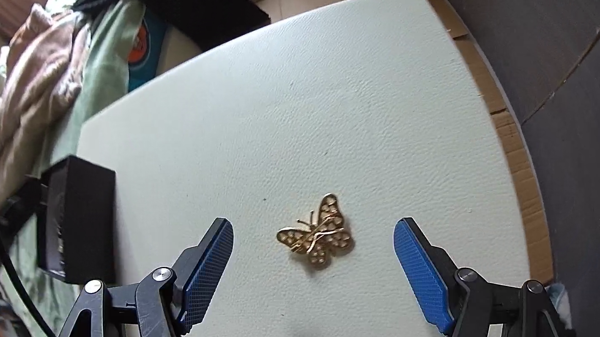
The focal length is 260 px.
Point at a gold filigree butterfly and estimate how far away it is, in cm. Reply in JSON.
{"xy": [315, 232], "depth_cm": 13.8}
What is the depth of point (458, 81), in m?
0.14
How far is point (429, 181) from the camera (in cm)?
13.1
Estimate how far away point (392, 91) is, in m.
0.15
